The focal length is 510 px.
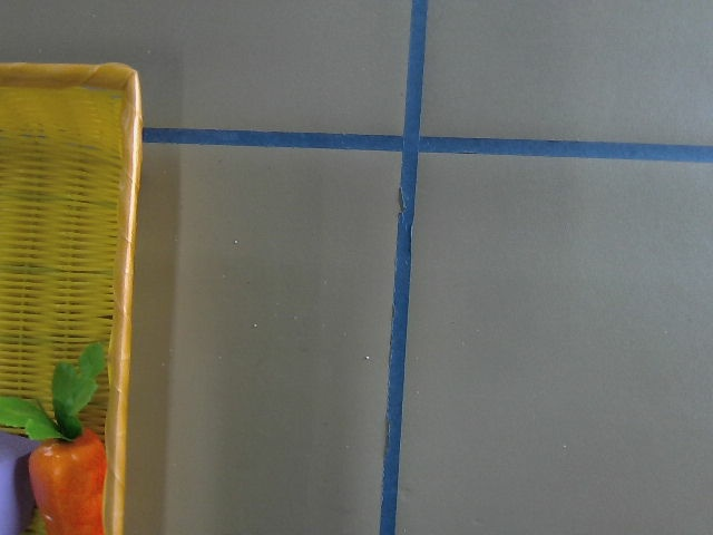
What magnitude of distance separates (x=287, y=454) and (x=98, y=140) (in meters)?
0.24

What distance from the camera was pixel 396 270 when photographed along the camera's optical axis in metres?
0.34

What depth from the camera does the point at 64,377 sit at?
324mm

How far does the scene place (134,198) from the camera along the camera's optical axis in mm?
285

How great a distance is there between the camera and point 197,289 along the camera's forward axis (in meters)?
0.35

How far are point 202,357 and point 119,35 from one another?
0.23 meters

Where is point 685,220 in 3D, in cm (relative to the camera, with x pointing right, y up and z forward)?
(20.3, 2.8, 31.8)

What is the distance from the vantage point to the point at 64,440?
314 millimetres

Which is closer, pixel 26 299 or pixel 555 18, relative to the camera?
pixel 555 18

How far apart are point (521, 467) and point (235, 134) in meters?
0.29

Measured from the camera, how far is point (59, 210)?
0.34 m

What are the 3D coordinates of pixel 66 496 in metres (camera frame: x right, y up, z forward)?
(-0.176, -0.139, 0.309)

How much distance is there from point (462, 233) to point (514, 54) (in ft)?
0.39

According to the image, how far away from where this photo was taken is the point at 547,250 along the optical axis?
326 mm

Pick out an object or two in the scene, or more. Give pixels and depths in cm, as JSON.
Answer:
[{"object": "carrot", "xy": [70, 485], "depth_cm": 30.9}]

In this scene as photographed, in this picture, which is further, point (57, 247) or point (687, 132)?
point (57, 247)

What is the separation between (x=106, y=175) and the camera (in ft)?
1.12

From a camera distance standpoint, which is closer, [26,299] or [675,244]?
[675,244]
